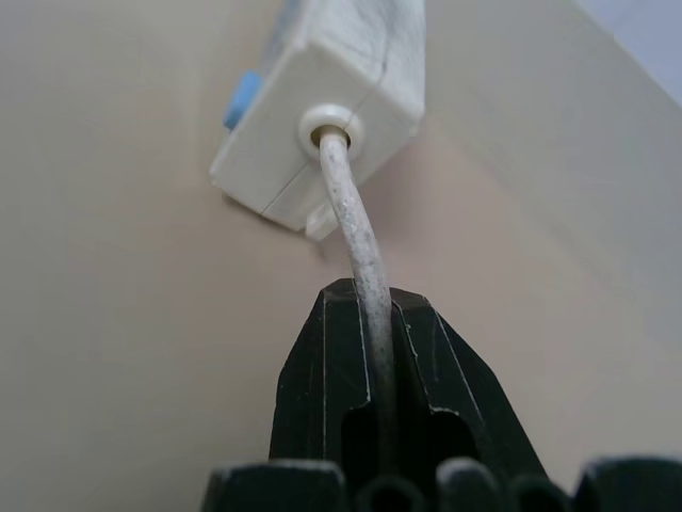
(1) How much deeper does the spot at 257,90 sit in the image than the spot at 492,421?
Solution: That's about 4.5 cm.
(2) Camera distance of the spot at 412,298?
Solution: The camera is 8.0 cm from the spot at 412,298.
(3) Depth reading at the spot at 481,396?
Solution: Maybe 6.3 cm.
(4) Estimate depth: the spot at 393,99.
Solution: Roughly 10.8 cm from the viewpoint.
